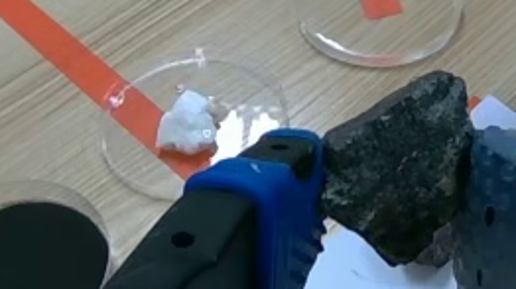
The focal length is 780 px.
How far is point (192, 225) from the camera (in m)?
0.10
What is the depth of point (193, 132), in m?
0.37
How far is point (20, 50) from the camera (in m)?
0.42
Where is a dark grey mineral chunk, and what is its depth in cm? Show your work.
Location: (398, 154)
Edges: (325, 164), (466, 169)
Apparent size = √((466 − 325)² + (169 − 164)²) = 141 px
True size ≈ 2.4 cm
Depth = focal length × true size ÷ apparent size = 780 × 2.4 ÷ 141 = 13.3 cm
